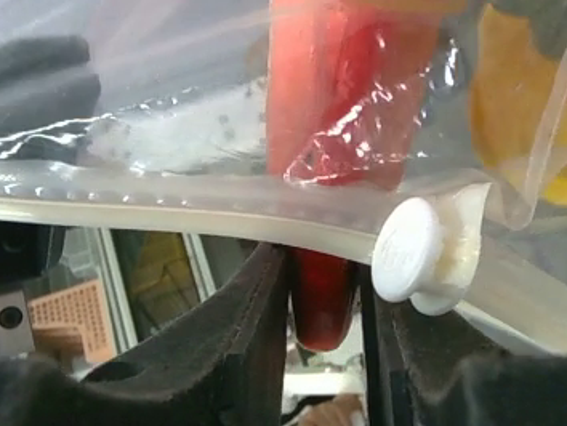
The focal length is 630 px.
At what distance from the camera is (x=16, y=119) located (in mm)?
122

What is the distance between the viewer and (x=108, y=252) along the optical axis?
2.115 metres

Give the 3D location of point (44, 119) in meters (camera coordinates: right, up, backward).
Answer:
(-0.045, 0.018, -0.123)

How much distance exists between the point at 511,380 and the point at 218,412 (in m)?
0.033

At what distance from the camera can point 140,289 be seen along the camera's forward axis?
2.105 metres

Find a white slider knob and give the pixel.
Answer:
[417,249]

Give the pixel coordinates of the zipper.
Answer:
(148, 196)

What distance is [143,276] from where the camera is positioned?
6.965 feet

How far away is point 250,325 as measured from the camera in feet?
0.299

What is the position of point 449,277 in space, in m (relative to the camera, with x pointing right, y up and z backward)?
(0.026, -0.010, -0.095)

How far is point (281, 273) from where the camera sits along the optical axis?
0.116m

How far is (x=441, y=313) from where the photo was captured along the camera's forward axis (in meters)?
0.094

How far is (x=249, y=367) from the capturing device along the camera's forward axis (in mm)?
73

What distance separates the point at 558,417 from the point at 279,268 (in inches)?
3.47
